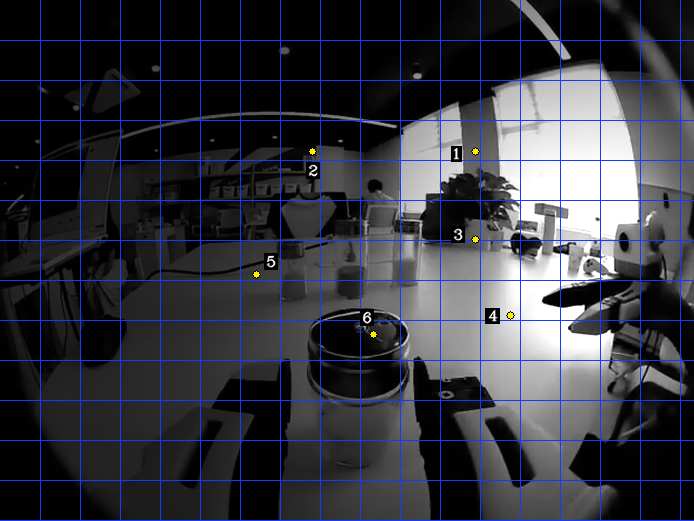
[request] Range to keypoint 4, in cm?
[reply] 28 centimetres
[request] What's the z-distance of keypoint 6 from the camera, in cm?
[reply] 9 centimetres
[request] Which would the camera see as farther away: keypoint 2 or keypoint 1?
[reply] keypoint 2
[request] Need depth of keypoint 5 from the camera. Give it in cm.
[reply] 48 centimetres
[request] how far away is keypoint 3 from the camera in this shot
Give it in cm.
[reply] 89 centimetres
